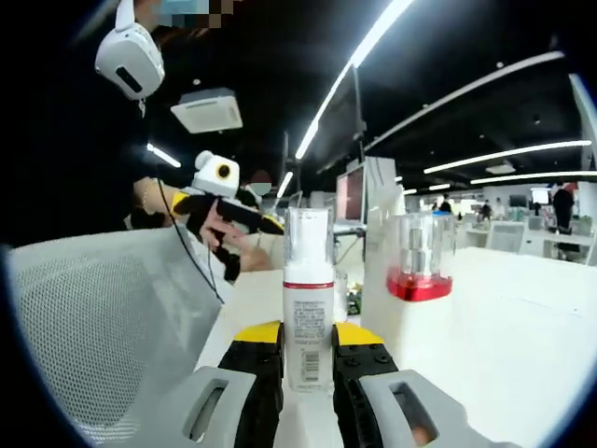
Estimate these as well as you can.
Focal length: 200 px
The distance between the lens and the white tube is 5.6 in.
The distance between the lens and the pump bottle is 3.9 in.
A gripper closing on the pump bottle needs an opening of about 1.1 in.
